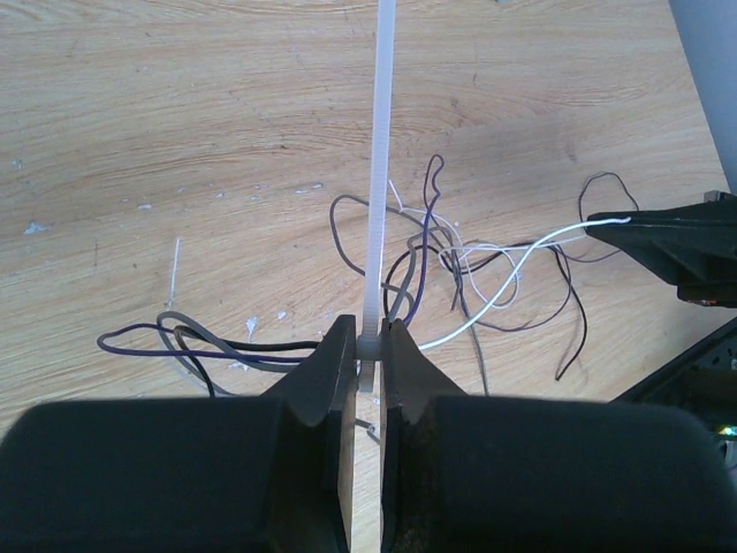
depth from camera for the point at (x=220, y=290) 33.2 cm
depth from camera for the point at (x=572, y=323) 48.3 cm
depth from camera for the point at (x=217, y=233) 33.6 cm
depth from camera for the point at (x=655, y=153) 58.8 cm
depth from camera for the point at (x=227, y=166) 34.6 cm
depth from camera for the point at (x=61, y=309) 28.8 cm
